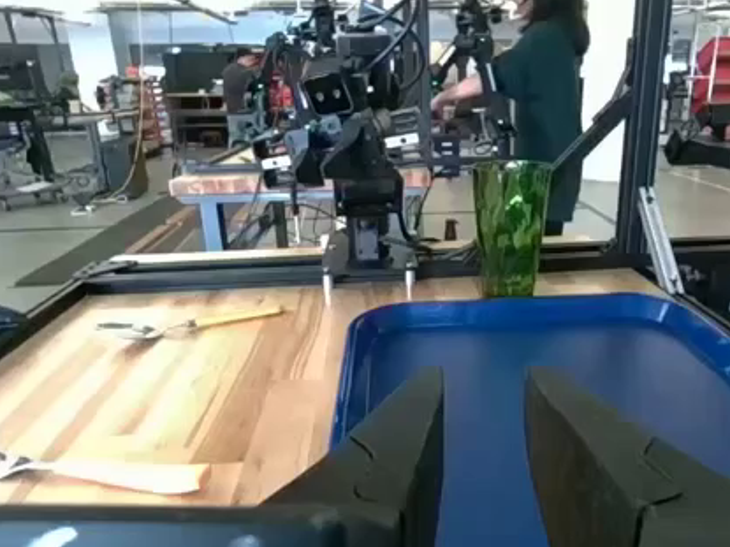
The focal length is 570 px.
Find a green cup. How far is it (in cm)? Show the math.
Pixel: (511, 182)
Edge pixels: (477, 229), (542, 229)
Apparent size = 542 − 477 = 65 px
Physical size ≈ 7.7 cm
Depth = focal length × physical size ÷ apparent size = 570 × 7.7 ÷ 65 = 67.5 cm
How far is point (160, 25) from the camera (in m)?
4.560
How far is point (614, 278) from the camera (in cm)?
77.1
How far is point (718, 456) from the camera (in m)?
0.397
